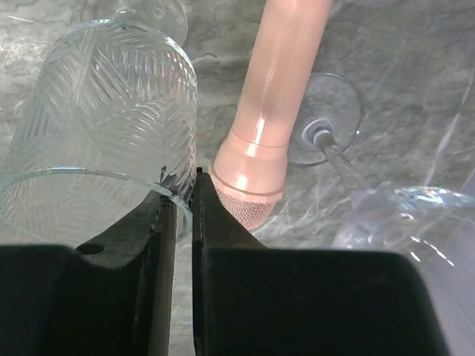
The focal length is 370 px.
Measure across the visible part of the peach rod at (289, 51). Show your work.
Actual span ~ 3.2 cm
Endpoints: (255, 42), (314, 58)
Span in pixels = sqrt((314 - 255)**2 + (58 - 42)**2) = 61 px
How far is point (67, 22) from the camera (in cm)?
20.5
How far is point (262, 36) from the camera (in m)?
0.193
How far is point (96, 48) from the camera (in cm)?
14.1
